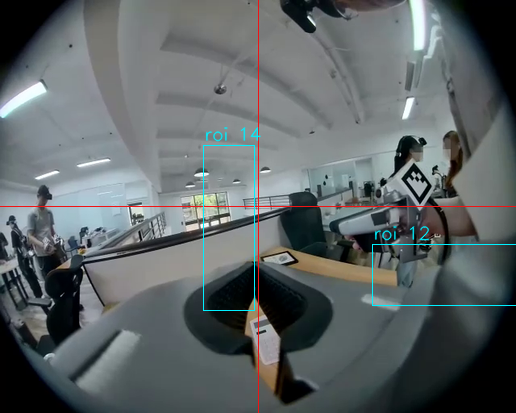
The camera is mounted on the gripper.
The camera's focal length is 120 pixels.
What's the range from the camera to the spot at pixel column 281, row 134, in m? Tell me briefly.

Looks like 5.00 m.

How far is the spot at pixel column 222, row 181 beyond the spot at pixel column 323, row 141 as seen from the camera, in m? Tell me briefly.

My estimate is 1.89 m.

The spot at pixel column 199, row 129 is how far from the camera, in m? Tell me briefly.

Depth: 3.63 m.

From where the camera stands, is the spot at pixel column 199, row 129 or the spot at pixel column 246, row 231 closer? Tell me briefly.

Going with the spot at pixel column 246, row 231.

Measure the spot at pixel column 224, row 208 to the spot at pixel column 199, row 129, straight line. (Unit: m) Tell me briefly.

Approximately 4.29 m.

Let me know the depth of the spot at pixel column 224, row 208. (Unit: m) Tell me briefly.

Its depth is about 6.79 m.

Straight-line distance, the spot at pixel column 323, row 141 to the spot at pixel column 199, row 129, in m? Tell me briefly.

It's about 5.08 m.

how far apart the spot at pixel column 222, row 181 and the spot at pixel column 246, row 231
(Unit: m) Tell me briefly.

Around 6.23 m, point to point.

